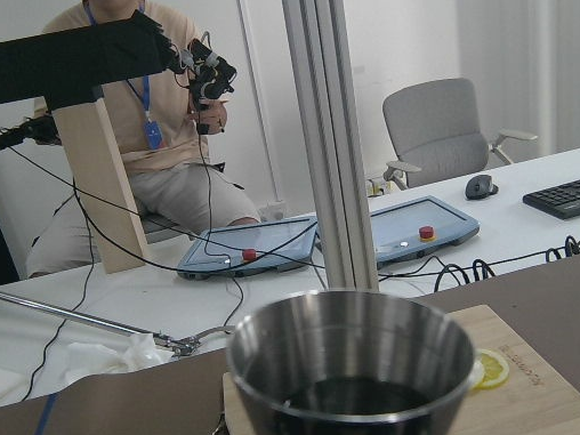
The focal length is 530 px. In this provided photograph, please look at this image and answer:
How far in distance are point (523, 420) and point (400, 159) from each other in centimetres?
182.6

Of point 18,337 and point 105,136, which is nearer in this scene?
point 18,337

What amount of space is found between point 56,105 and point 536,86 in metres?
2.107

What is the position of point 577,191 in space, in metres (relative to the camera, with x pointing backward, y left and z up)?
(-1.177, -0.643, 0.059)

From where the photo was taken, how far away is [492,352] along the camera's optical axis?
0.557 meters

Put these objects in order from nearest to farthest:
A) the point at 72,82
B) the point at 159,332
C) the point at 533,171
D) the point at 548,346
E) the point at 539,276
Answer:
the point at 548,346, the point at 539,276, the point at 159,332, the point at 72,82, the point at 533,171

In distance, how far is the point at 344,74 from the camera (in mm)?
582

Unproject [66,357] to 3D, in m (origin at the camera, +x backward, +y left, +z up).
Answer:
(-0.895, 0.374, -0.235)

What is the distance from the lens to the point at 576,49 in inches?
90.38

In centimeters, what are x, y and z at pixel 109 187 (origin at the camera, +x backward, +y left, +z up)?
(-120.9, 40.9, 6.7)

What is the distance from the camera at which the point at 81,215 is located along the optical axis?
149.2cm

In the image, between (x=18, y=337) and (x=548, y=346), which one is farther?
(x=18, y=337)

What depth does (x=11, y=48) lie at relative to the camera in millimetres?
1085

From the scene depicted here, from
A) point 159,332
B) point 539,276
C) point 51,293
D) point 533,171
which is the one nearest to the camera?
point 539,276

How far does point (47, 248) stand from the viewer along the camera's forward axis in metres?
1.413

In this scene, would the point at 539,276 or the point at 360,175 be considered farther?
the point at 539,276

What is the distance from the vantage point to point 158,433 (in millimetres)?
568

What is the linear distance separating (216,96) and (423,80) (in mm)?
1714

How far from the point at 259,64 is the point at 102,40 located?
56.14 inches

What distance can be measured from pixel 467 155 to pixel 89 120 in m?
1.637

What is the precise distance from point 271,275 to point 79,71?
23.00 inches

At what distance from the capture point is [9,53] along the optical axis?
108.8 centimetres

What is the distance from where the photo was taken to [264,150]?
259.1 cm
